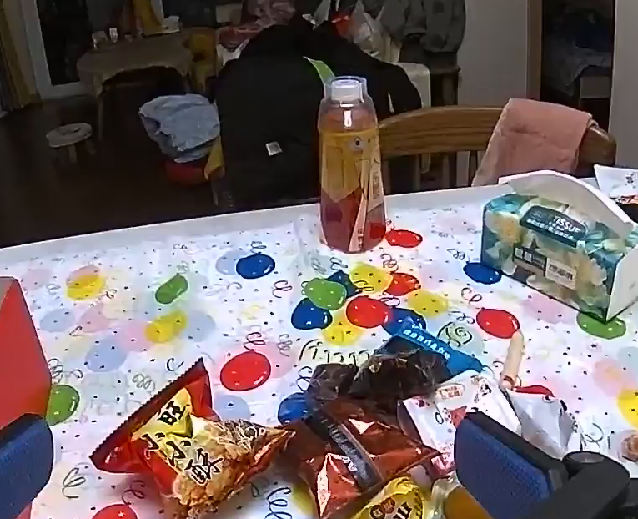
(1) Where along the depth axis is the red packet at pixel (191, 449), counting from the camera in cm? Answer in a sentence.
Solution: The camera is 37.3 cm from the red packet at pixel (191, 449).
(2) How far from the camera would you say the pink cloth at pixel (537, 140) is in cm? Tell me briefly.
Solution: Approximately 102.2 cm.
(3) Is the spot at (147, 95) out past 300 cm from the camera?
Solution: yes
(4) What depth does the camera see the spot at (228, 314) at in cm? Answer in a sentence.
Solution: I'd estimate 59.7 cm.
